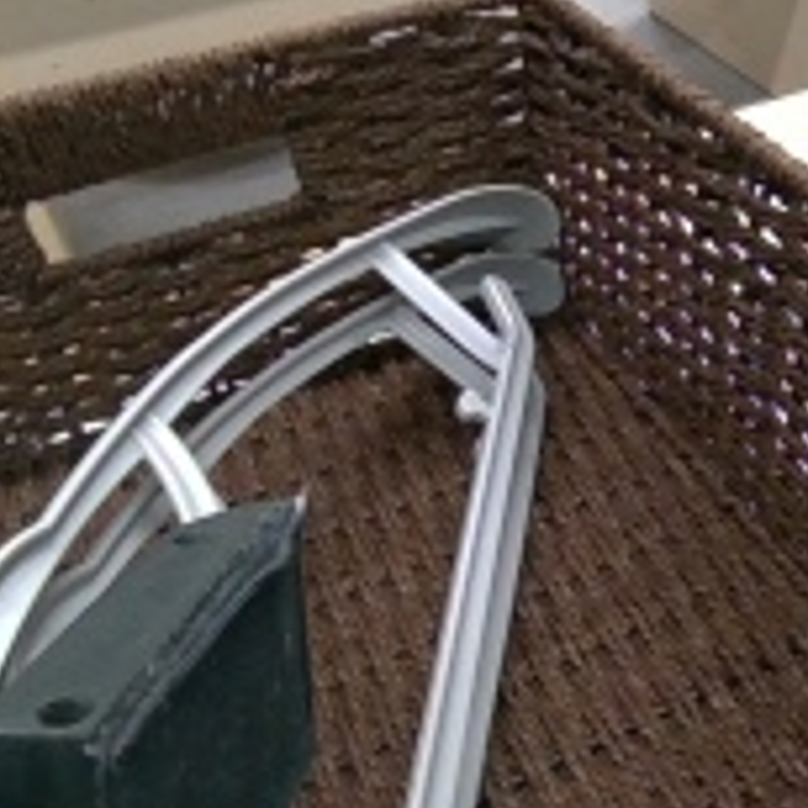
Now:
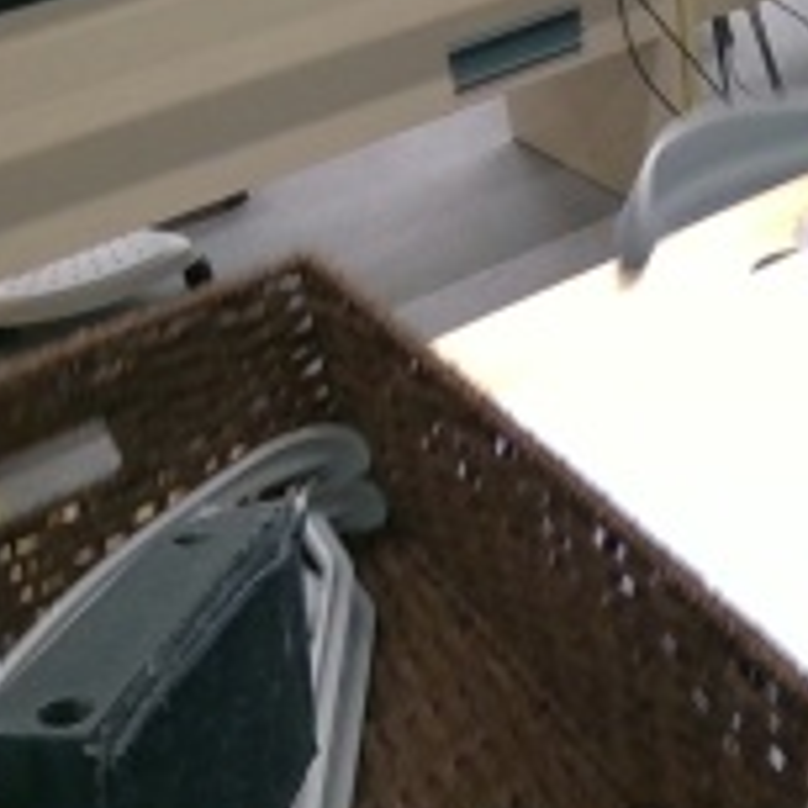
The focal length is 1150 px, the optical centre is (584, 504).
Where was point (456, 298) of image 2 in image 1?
hidden
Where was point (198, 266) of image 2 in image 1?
hidden
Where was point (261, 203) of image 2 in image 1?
hidden
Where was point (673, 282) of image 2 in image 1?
out of view
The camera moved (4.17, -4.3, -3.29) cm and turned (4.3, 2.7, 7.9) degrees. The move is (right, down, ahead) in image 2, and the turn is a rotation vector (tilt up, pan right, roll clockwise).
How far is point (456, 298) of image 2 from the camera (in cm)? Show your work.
Match in image 1: hidden, so can't triangulate
Depth by eye ≈ 181.2 cm
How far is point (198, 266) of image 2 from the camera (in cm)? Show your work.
Match in image 1: hidden, so can't triangulate
Depth by eye ≈ 191.7 cm
